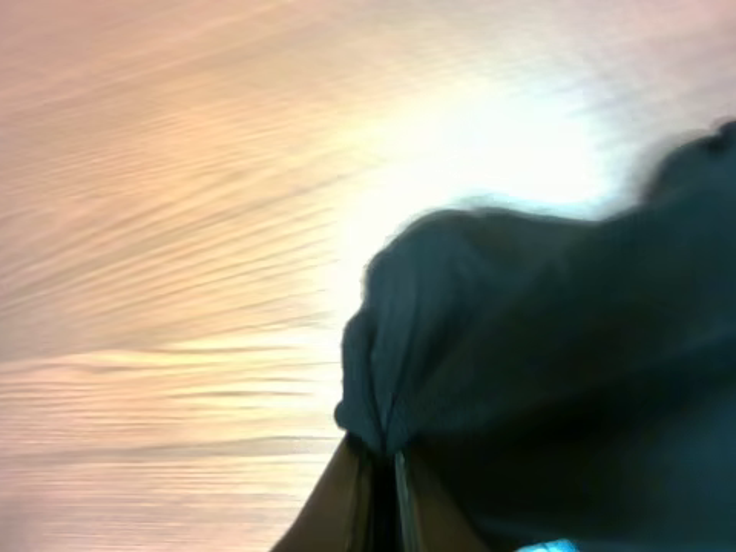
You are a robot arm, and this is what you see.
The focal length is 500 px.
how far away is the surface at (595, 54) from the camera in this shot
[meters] 0.304 meters.
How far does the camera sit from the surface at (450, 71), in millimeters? 330 millimeters.
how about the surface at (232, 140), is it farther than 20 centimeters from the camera Yep.
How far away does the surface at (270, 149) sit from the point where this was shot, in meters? 0.366 meters.
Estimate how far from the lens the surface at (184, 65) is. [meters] 0.393 meters.
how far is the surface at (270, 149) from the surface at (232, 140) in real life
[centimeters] 3.4 centimeters.
